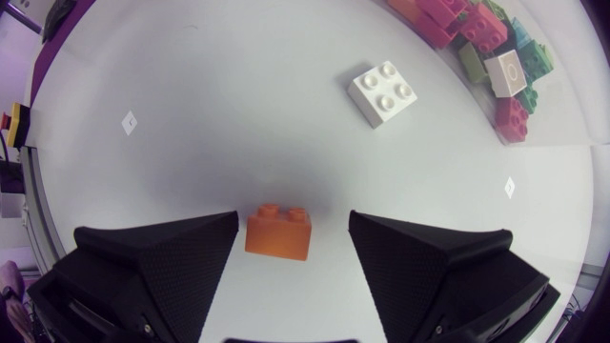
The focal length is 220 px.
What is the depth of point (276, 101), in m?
0.140
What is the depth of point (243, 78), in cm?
14.2
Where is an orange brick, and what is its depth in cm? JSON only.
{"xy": [278, 233], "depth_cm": 10.0}
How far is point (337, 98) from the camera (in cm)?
13.8
